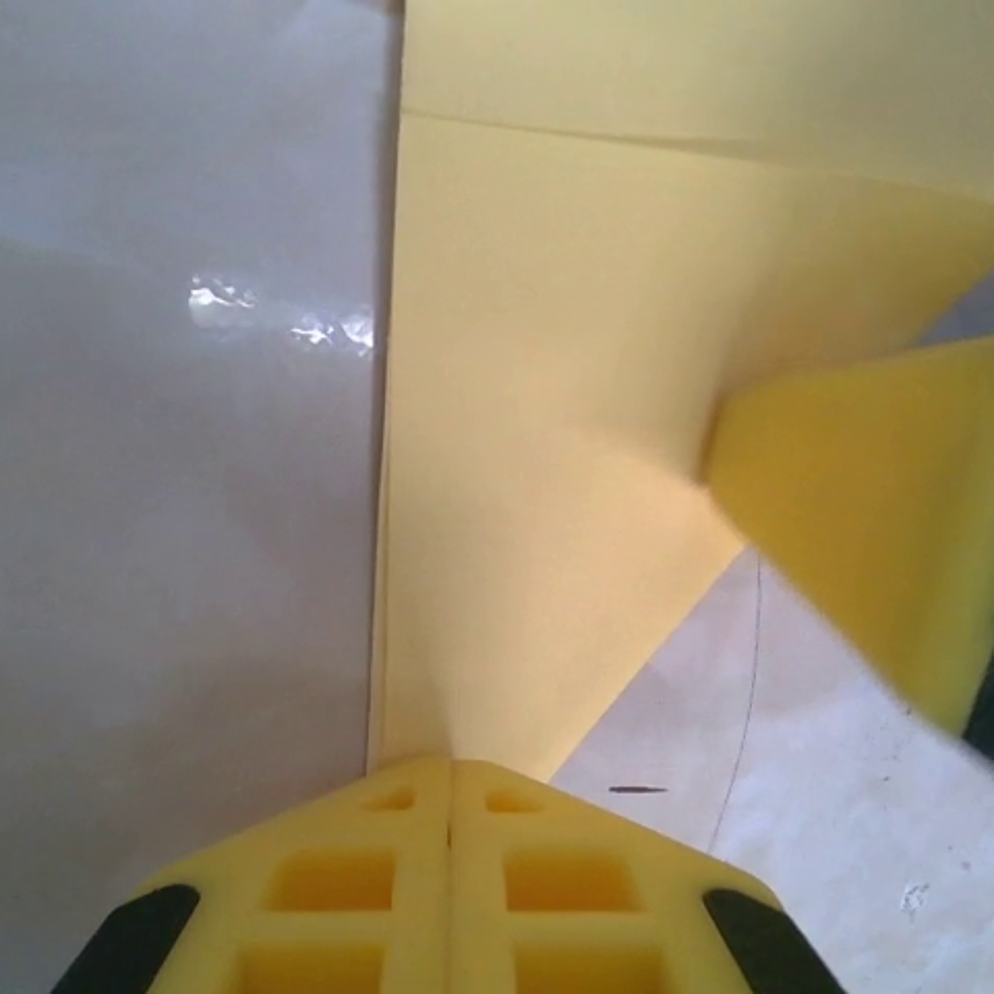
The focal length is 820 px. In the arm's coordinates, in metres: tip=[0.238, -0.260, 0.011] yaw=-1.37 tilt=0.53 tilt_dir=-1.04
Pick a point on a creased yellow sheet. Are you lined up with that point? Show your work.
Creased yellow sheet: pixel (593, 278)
Going straight down, the gripper lands at: (444, 793)
Gap right in the picture ≈ 0.018 m
Gap up in the picture ≈ 0.058 m
Picture right, in the arm's axes = (cos(yaw), sin(yaw)) = (cos(-1.37), sin(-1.37)) = (0.199, -0.980)
Picture up, in the arm's axes = (-sin(yaw), cos(yaw)) = (0.980, 0.199)
Move = gap right × picture right + gap up × picture up = 0.018 × (0.199, -0.980) + 0.058 × (0.980, 0.199) = (0.060, -0.006) m
Target = tip + move = (0.238, -0.260) + (0.060, -0.006) = (0.298, -0.266) m
Length of the move = √(0.060² + (-0.006)²) = 0.060 m
Lined up (within 0.02 m)? 0.060 ≥ 0.02, so no
